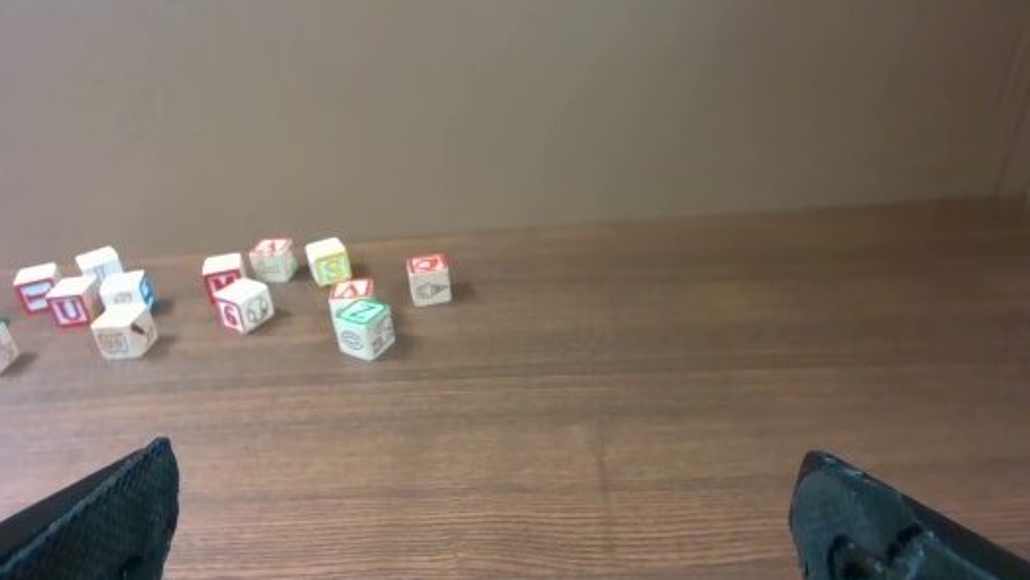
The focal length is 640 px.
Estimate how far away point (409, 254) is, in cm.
59.7
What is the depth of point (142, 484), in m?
0.085
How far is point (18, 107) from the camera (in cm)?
58.3
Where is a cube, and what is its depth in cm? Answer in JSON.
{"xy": [122, 329], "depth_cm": 46.5}
